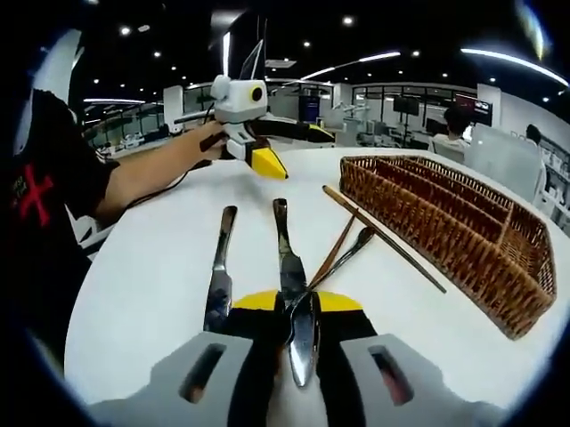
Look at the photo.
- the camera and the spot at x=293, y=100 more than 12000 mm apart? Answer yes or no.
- No.
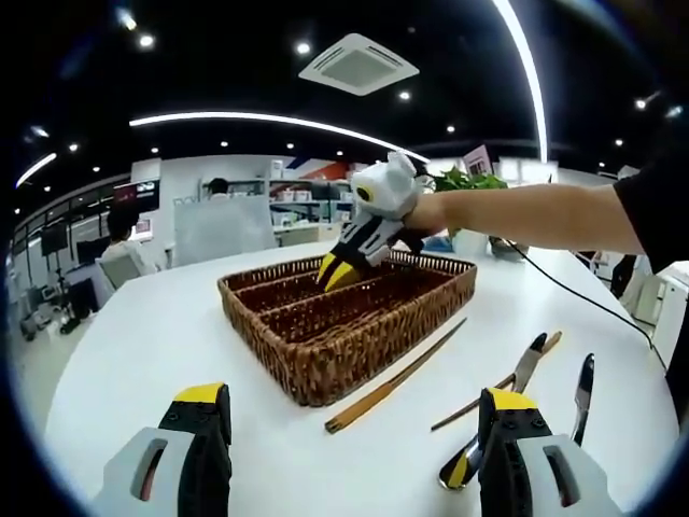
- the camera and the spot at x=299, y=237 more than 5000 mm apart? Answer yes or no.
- No.
